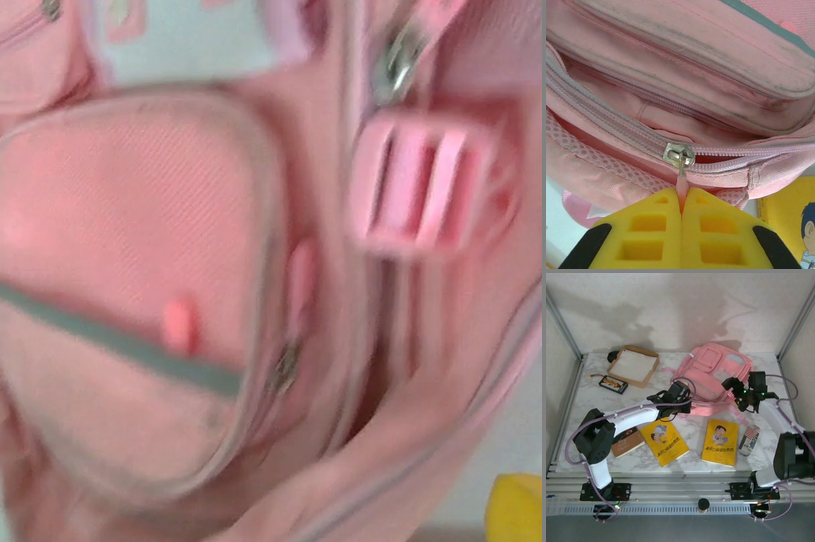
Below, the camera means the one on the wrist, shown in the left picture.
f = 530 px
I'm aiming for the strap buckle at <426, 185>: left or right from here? Right.
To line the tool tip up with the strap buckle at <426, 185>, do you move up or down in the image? Up.
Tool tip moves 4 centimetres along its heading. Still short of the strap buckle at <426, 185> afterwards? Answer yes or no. Yes.
